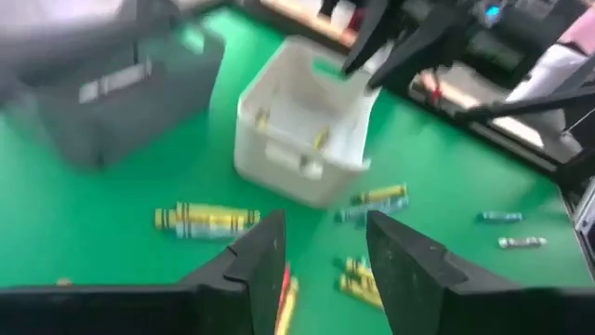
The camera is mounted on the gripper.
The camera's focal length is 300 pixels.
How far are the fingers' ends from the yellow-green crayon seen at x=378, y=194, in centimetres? 27.9
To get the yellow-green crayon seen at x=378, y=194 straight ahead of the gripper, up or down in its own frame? down
